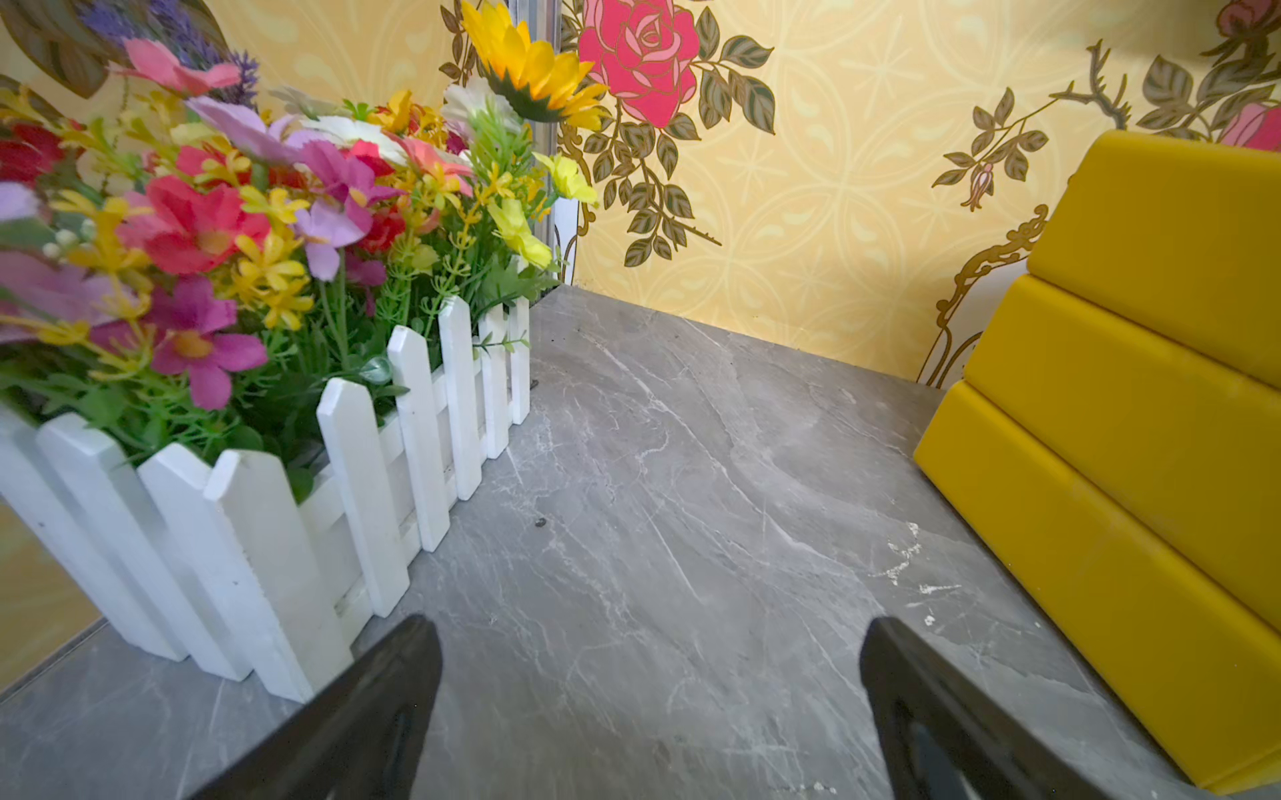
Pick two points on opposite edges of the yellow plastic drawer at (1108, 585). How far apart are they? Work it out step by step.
Real size ≈ 6.9 cm
Opposite edges: (1060, 628), (1161, 540)
Size in the image = sqrt((1161 - 1060)^2 + (628 - 540)^2) = 134 px
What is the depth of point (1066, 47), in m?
0.361
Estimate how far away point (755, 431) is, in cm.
36.8
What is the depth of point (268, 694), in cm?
17.9
